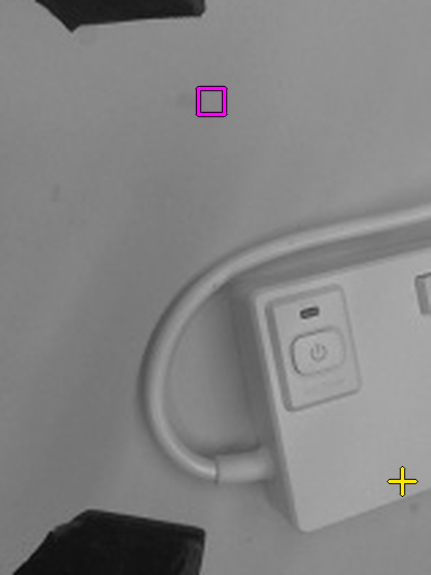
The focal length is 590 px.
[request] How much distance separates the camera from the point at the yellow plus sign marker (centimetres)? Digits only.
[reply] 22.0
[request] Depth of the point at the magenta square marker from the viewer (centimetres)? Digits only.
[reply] 21.4
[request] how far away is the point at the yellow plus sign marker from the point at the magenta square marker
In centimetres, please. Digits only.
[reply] 15.3
